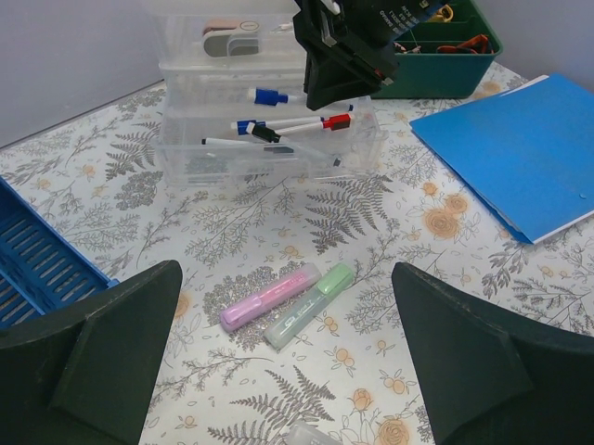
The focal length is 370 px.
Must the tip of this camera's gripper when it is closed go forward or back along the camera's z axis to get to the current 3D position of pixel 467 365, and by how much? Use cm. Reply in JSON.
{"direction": "back", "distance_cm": 6.0}

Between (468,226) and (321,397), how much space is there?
10.91 inches

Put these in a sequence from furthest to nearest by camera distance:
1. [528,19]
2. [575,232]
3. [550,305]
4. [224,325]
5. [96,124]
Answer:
[528,19] → [96,124] → [575,232] → [550,305] → [224,325]

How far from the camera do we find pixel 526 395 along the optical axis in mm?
67

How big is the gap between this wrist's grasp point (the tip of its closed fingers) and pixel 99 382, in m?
0.08

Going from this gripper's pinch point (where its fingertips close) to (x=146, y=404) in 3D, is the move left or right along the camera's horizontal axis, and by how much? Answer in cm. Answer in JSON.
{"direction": "left", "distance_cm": 4.5}

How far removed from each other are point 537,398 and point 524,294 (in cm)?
41.0

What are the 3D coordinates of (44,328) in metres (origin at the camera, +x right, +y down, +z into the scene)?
(-0.053, 0.022, 0.078)

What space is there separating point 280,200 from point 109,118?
0.31 meters

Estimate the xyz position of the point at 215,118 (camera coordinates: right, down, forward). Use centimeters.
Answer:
(-9.2, -13.4, 45.2)

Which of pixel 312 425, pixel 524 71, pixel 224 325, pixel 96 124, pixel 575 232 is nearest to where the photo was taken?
pixel 312 425

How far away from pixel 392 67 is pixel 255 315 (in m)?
0.26

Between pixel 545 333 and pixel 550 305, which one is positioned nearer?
pixel 545 333

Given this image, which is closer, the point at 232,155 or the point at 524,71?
the point at 232,155

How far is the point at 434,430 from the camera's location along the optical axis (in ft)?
0.36

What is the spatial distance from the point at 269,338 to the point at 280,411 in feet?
0.22

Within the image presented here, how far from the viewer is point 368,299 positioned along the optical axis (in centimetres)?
39.9

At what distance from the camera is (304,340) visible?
1.225 ft

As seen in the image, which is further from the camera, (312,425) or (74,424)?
(312,425)

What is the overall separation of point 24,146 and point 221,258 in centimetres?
34.8

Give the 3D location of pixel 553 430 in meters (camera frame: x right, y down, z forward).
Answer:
(0.047, 0.036, 0.064)

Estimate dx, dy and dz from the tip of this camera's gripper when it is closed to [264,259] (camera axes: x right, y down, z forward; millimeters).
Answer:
(-28, 21, 275)

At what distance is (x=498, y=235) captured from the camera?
450mm

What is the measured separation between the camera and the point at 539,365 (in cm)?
6.4

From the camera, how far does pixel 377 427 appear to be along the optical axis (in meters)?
0.33

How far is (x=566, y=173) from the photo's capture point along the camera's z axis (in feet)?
1.61

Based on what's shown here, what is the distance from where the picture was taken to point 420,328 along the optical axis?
0.396 feet
